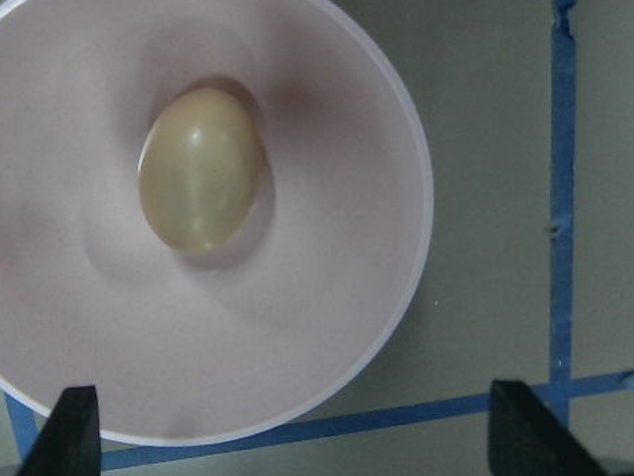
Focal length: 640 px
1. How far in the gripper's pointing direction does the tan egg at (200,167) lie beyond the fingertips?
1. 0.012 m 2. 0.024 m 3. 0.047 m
3
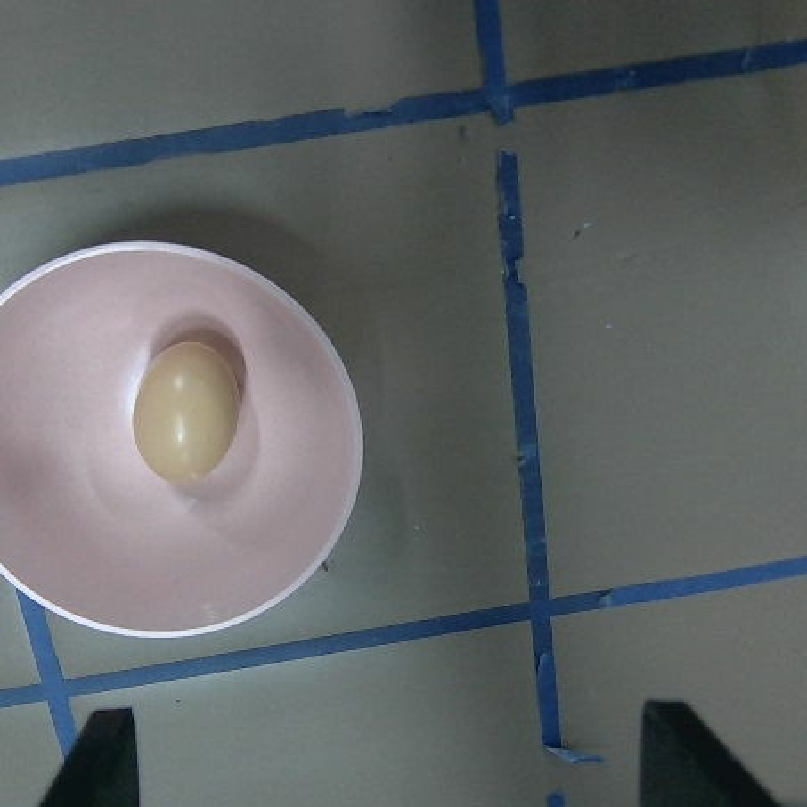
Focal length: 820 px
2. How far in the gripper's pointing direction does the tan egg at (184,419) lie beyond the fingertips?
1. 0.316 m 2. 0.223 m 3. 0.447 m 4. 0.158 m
4
